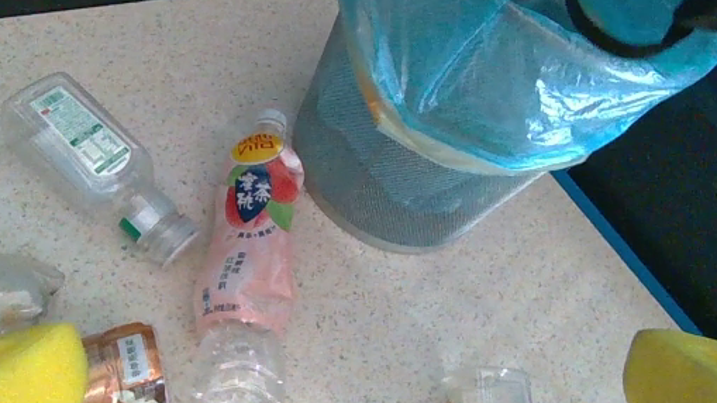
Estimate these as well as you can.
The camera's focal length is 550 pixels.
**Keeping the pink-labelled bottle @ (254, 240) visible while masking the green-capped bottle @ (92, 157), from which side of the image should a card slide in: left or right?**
left

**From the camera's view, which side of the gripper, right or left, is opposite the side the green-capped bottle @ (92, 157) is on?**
right

